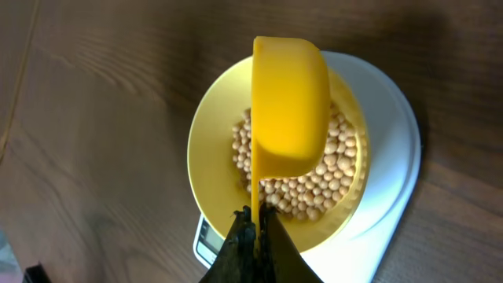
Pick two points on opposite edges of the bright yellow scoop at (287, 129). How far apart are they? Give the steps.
Real span ≈ 3.0 cm
Edges: (251, 129), (328, 129)
Apparent span = 328 - 251 = 77 px
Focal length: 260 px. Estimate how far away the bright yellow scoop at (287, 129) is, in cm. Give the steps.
Depth = focal length * real span / apparent span = 260 * 3.0 / 77 = 10.1 cm
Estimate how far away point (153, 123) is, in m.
0.341
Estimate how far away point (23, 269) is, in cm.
53.4
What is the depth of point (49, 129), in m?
0.531
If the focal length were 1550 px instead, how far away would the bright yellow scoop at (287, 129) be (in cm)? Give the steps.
Depth = focal length * real span / apparent span = 1550 * 3.0 / 77 = 60.4 cm
